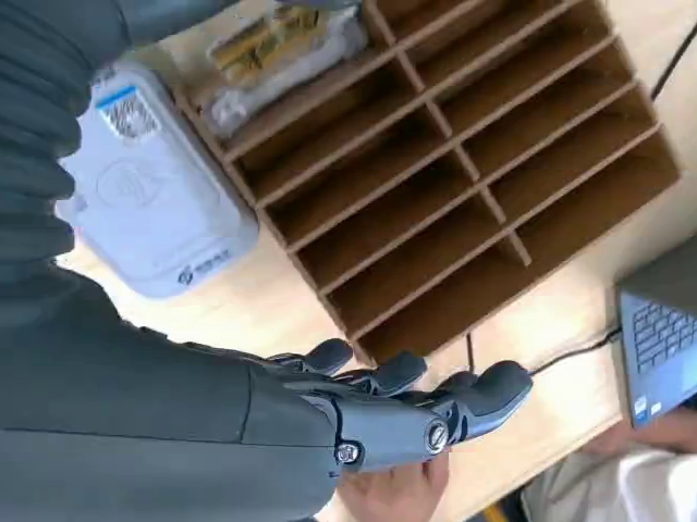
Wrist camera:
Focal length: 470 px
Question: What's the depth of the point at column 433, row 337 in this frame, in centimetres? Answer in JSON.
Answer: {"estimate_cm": 25.4}

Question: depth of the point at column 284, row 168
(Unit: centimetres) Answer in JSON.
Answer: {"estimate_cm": 25.9}

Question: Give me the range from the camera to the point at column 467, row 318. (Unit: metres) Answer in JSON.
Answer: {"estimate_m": 0.252}

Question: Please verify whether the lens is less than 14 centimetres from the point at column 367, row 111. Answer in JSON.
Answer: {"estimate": false}

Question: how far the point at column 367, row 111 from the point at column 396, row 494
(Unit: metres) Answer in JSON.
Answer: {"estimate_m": 0.330}

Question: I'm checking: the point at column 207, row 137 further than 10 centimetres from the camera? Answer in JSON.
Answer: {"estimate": true}

